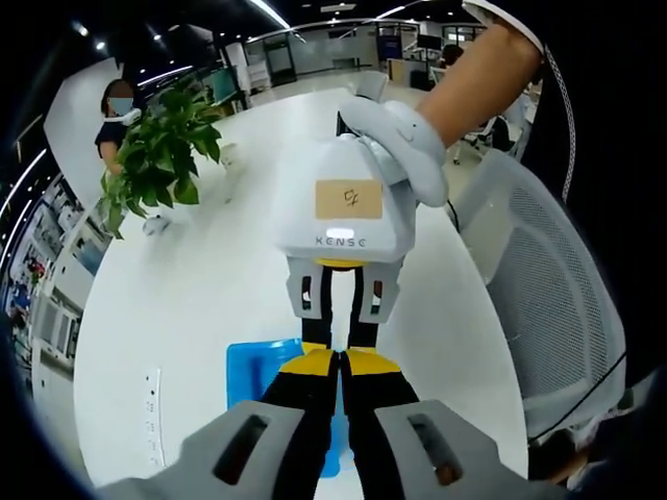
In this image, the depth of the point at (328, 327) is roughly 6.6 inches.
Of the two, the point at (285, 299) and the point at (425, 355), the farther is the point at (285, 299).
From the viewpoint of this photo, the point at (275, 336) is 11.4 inches away.
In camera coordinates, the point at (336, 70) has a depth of 191.7 inches.
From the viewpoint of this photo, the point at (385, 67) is 159.0 inches away.
